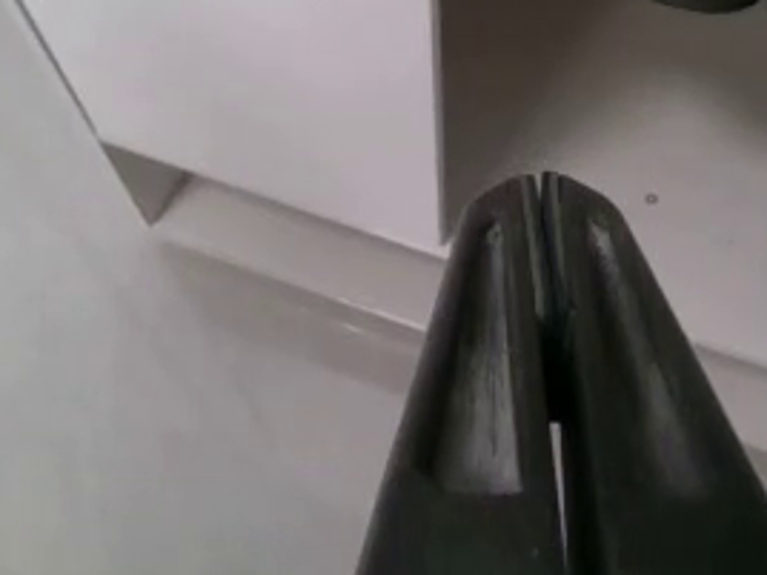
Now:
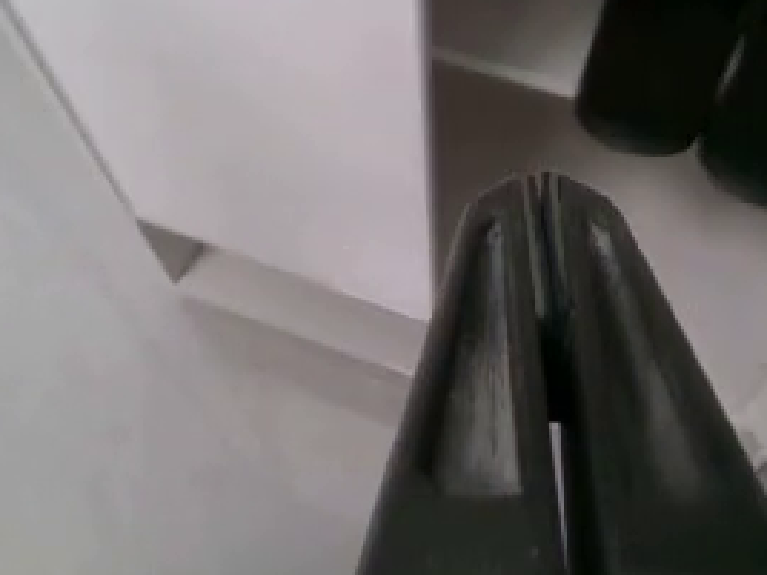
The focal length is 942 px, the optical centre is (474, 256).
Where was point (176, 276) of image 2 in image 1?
[152, 215]
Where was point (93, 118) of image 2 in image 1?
[41, 4]
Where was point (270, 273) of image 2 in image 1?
[257, 215]
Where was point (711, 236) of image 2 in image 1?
[760, 161]
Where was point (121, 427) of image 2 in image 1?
[88, 388]
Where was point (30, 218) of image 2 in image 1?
out of view
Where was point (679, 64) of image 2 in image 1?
out of view
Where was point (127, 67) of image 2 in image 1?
out of view
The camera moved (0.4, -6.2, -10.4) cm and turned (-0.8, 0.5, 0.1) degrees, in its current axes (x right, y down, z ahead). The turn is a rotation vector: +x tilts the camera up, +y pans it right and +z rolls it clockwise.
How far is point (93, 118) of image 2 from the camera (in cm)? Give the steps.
In image 1: (41, 4)
Lens distortion: small
With the camera's turn undone = (41, 4) rotated by (0.8, -0.5, -0.1) degrees = (29, -10)
Shift in y = -10 - 118 = -128 px
Pixels from centre = -10 - 256 = -266 px
Depth = (focal length * move down - pixels from centre * move ahead) / shift = (942 * (-6.2) - (-266) * (-10.4)) / (-128) = (-5840.4 - 2766.4) / (-128) = -8606.8 / (-128) = 67.2 cm
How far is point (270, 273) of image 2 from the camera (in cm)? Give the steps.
In image 1: (257, 215)
Lens distortion: small
With the camera's turn undone = (257, 215) rotated by (0.8, -0.5, -0.1) degrees = (248, 202)
Shift in y = 202 - 273 = -71 px
Pixels from centre = 202 - 256 = -54 px
Depth = (focal length * move down - pixels from centre * move ahead) / shift = (942 * (-6.2) - (-54) * (-10.4)) / (-71) = (-5840.4 - 561.6) / (-71) = -6402 / (-71) = 90.2 cm
